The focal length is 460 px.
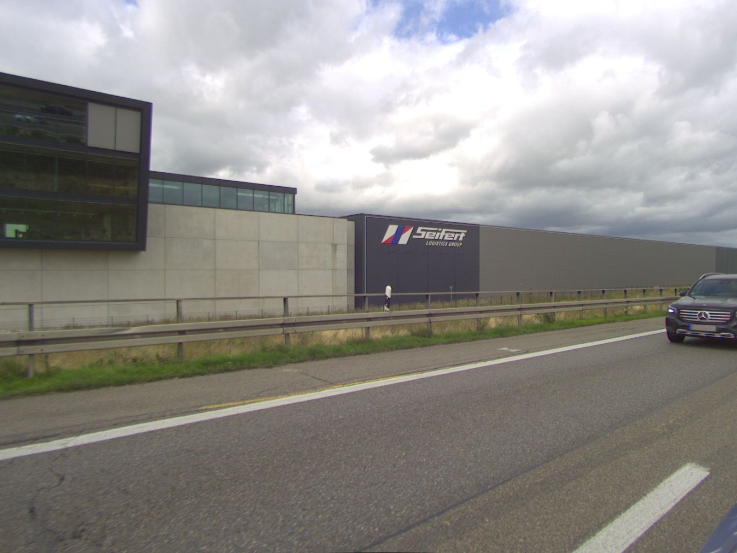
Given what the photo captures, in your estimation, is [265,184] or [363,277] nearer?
[265,184]

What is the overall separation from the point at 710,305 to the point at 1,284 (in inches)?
2404

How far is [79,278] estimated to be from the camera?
176 feet

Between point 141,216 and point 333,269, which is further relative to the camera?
point 333,269

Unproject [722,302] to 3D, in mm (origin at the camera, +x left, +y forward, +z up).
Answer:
(-7717, 9699, -552)

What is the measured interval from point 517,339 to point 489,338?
63cm

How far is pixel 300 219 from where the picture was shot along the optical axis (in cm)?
6991

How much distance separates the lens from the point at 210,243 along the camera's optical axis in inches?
2449

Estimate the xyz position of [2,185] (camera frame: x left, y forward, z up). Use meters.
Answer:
(36.26, 46.61, 8.71)

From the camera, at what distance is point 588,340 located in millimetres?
10504

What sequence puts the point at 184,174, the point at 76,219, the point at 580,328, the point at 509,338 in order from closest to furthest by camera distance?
the point at 509,338, the point at 580,328, the point at 184,174, the point at 76,219

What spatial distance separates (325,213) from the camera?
238 feet

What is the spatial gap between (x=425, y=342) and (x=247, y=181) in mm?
65416

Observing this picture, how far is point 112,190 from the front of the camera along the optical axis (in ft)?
170

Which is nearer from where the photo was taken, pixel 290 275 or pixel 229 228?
pixel 229 228

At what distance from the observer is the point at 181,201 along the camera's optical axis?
196 ft

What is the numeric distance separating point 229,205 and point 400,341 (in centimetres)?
5804

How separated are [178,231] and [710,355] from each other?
6030 centimetres

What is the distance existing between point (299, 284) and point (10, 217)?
4183 cm

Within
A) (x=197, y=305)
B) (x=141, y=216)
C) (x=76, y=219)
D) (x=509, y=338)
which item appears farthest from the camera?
(x=76, y=219)

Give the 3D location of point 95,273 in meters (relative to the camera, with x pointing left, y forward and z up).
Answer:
(31.84, 54.55, 0.35)

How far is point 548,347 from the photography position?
9535mm

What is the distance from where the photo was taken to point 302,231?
70.2 metres
